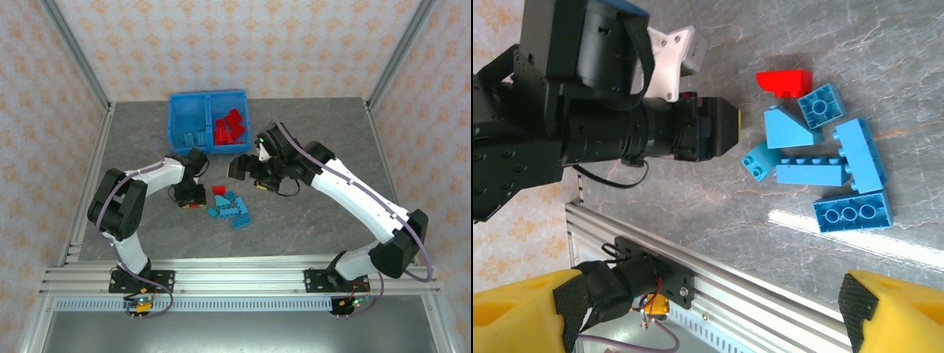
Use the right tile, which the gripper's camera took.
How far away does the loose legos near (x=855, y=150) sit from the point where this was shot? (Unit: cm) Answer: Seen from the camera, the loose legos near (x=855, y=150) lies at a depth of 24.5 cm.
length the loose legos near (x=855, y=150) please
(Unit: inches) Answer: The maximum extent of the loose legos near (x=855, y=150) is roughly 2.5 in.
